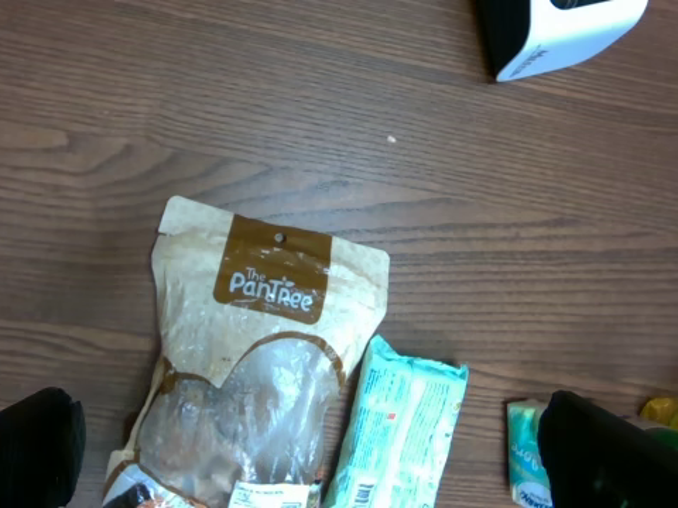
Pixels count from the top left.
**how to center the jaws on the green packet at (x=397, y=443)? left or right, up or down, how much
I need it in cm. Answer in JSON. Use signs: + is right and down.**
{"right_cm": 6.8, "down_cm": 17.9}

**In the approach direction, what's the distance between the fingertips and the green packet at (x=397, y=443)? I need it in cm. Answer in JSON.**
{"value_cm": 15.1}

